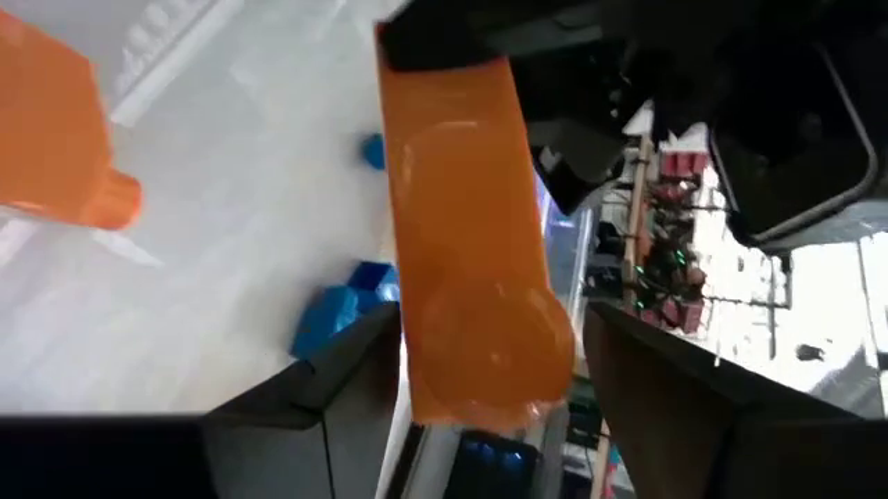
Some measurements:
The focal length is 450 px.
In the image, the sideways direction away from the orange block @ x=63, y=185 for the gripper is right.
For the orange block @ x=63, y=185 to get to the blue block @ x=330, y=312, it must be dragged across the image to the right.
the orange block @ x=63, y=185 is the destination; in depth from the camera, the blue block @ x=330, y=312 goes closer
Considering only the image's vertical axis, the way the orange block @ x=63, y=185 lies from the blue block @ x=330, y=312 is up.
